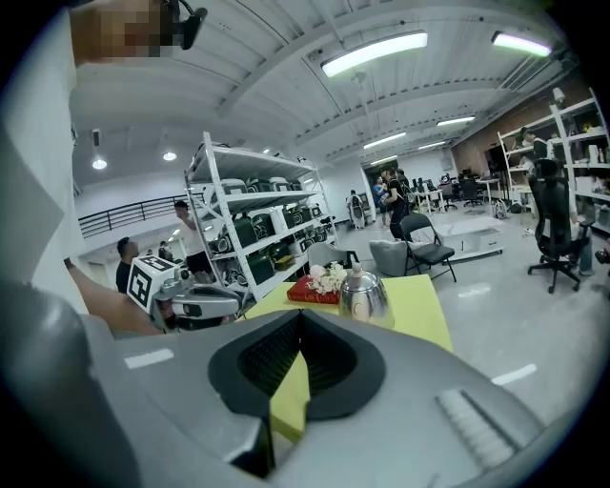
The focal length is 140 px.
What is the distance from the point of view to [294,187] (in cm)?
203.3

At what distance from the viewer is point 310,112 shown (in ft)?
7.137

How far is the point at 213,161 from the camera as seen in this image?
926 millimetres

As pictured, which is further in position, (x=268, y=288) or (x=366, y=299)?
(x=268, y=288)

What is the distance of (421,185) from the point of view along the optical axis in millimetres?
3793

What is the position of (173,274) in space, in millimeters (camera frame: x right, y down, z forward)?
(-221, 61, 196)

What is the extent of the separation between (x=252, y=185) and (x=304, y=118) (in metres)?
2.033

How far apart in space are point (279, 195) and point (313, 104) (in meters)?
1.938

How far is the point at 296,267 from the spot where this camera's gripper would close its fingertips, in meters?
1.446

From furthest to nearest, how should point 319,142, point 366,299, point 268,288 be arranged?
point 319,142 > point 268,288 > point 366,299

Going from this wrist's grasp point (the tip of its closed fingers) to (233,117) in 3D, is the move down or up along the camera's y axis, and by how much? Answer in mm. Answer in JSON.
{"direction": "up", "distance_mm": 1861}

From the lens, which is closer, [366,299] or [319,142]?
[366,299]

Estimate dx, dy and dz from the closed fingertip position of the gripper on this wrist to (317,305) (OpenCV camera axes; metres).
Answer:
(0.073, 0.235, 0.477)

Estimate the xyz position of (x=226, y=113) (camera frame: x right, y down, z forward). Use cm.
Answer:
(-105.3, -172.7, 148.9)

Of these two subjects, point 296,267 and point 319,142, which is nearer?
point 296,267

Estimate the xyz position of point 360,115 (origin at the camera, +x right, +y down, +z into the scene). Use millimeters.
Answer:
(1140, -2400, 2207)

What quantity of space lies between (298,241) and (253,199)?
0.833 metres

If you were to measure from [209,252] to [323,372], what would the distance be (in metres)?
1.586

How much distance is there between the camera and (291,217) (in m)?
1.861

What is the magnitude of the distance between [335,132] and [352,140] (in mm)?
982

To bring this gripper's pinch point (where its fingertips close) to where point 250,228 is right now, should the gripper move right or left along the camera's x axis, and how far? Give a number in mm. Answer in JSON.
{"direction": "left", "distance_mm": 483}

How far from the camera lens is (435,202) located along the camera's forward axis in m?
4.114

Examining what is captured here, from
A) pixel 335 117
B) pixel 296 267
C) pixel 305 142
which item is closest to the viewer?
pixel 296 267

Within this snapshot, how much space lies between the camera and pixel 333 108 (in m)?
2.129

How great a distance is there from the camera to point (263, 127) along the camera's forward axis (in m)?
2.215

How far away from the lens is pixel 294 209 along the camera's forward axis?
2.027 meters

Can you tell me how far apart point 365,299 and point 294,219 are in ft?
5.742
